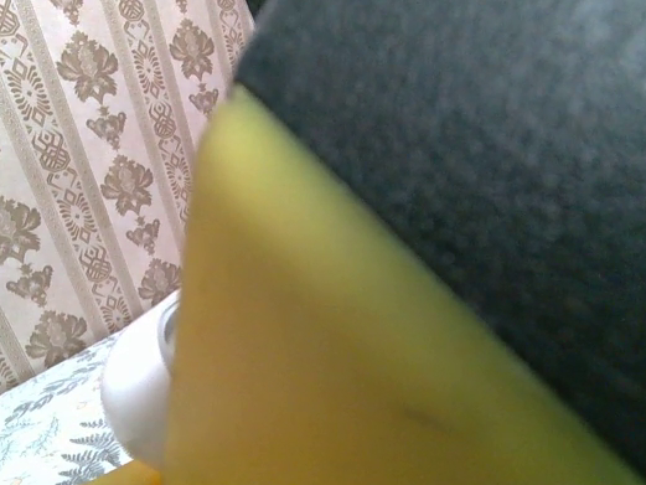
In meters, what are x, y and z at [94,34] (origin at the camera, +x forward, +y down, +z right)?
(0.530, -0.228, -0.250)

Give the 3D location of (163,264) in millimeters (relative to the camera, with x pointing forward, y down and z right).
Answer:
(632, 30, -211)

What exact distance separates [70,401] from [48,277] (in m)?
0.144

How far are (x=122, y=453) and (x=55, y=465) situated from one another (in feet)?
0.189

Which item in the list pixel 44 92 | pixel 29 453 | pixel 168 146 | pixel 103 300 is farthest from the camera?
pixel 168 146

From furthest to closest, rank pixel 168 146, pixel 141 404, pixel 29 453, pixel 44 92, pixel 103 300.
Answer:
pixel 168 146 > pixel 103 300 > pixel 44 92 > pixel 29 453 > pixel 141 404

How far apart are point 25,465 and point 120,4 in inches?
19.01

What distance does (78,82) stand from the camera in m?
0.523

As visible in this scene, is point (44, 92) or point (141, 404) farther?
point (44, 92)

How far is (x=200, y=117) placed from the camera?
647 millimetres

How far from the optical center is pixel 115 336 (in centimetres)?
56.9

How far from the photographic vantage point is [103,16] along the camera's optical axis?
534 millimetres

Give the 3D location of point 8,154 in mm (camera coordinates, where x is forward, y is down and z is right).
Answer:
(480, -89, -318)

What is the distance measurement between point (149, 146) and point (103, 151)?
0.059 metres

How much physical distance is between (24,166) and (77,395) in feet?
0.790

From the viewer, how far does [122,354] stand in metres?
0.053

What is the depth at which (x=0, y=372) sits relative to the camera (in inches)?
19.54

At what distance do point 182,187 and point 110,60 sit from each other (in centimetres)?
17.2

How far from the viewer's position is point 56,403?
46.2 centimetres

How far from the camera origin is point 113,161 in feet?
1.852

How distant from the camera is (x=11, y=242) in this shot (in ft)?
1.613

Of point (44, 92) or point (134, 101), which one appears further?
point (134, 101)
